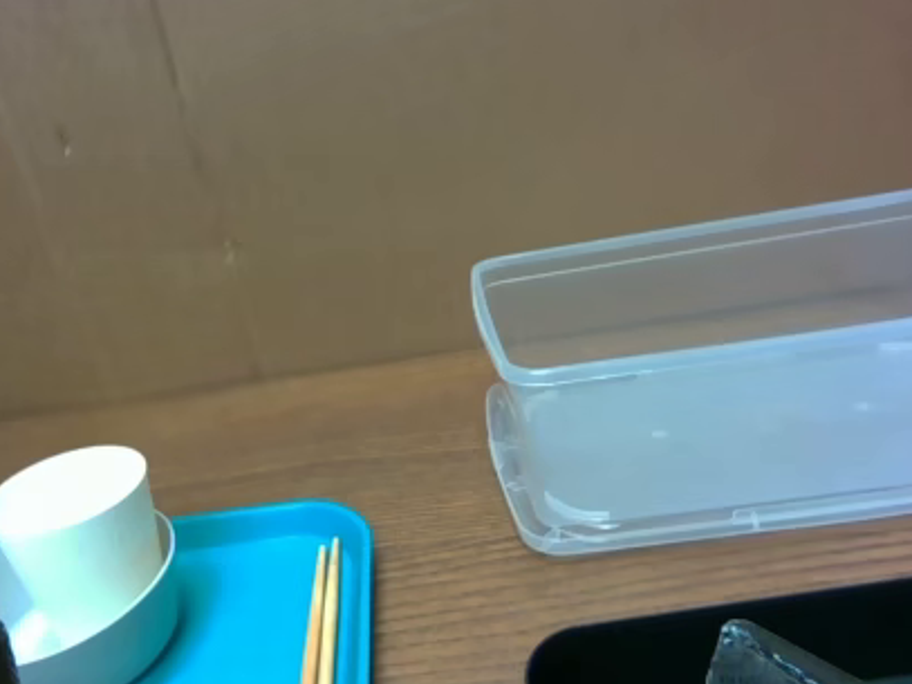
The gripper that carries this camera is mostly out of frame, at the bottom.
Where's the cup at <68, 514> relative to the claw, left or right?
left
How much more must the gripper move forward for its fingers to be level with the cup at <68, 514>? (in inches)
8
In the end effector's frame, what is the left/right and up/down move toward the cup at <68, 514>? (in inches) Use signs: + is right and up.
(-5, -5)
